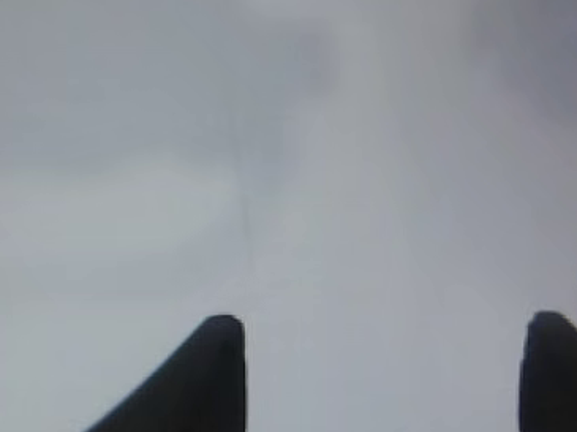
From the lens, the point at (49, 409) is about 27.5 centimetres away.
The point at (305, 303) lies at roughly 26.8 centimetres from the camera.
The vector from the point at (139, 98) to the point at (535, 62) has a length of 13.2 centimetres.
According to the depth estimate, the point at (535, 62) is 25.4 centimetres from the camera.
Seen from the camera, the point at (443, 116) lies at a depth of 25.8 centimetres.
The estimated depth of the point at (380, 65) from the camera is 25.6 centimetres.
